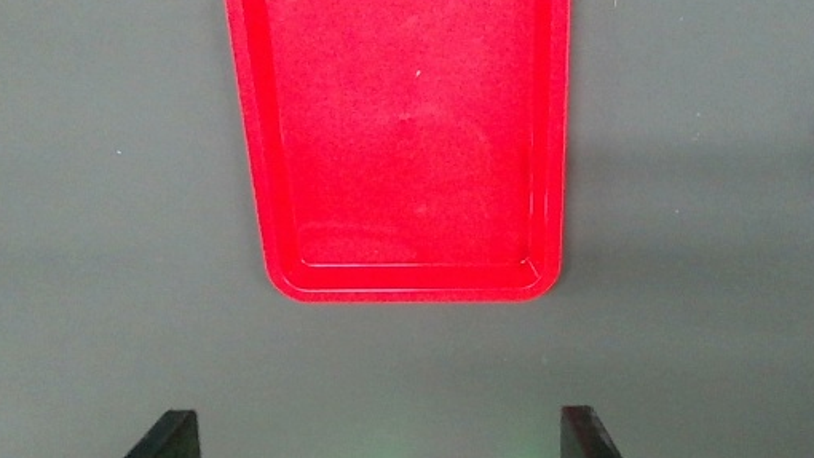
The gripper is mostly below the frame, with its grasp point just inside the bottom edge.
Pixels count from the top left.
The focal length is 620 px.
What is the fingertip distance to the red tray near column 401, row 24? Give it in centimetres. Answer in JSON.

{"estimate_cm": 40.2}

